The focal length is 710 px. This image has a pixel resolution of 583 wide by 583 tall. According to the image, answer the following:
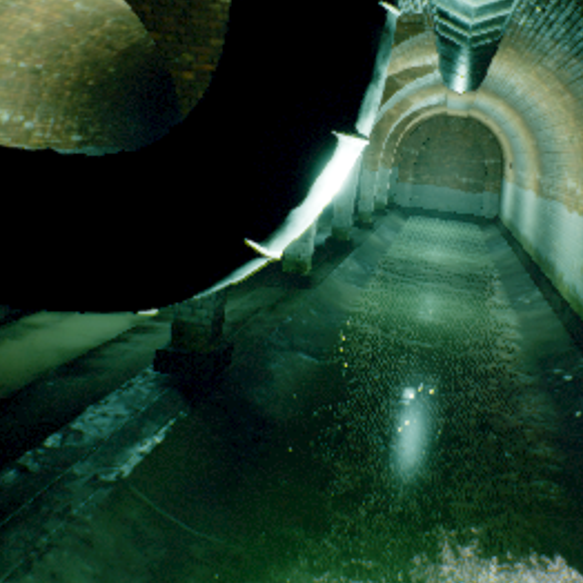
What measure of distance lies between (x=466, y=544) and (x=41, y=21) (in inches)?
370

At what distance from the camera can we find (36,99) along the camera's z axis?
40.5ft

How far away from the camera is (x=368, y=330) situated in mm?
11510

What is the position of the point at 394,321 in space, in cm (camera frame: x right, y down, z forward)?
(189, 46, 1281)

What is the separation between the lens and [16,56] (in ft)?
36.7

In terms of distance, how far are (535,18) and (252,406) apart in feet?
17.7

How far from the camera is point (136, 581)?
4.78m

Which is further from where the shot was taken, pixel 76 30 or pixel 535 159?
pixel 535 159

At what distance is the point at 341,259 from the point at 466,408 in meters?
7.39

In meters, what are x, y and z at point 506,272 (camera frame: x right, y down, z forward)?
(5.53, -0.55, 17.87)

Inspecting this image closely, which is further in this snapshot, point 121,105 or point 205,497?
point 121,105

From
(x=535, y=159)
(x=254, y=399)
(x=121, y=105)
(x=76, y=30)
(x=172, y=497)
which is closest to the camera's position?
(x=172, y=497)

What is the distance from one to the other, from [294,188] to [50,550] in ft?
10.2

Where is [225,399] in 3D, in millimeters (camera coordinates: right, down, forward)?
(-599, 989, 7352)

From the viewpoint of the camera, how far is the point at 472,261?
20163 mm

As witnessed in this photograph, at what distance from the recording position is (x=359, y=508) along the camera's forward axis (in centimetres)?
635

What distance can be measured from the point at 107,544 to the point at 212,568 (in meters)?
0.70

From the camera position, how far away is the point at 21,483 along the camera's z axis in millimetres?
5323

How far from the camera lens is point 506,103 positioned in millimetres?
17227

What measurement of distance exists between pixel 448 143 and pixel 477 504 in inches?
1029

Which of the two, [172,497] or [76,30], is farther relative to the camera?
[76,30]

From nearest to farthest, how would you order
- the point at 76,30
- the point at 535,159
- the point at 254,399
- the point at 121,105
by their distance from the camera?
1. the point at 254,399
2. the point at 76,30
3. the point at 121,105
4. the point at 535,159

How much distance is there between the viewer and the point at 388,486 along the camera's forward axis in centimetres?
677
